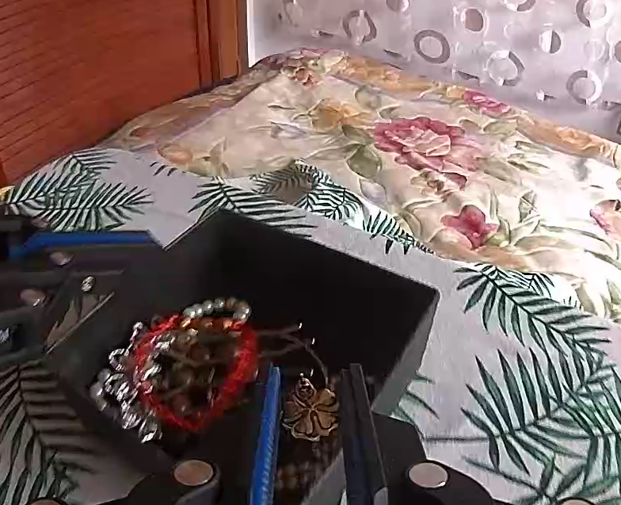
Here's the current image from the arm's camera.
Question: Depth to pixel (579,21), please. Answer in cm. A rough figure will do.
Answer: Roughly 150 cm from the viewpoint.

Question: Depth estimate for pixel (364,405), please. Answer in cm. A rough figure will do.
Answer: About 10 cm from the camera.

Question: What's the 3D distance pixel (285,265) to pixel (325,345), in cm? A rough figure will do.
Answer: About 5 cm.

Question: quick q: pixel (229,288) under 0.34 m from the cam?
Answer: Yep.

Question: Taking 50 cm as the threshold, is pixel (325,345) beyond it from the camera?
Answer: Nope.

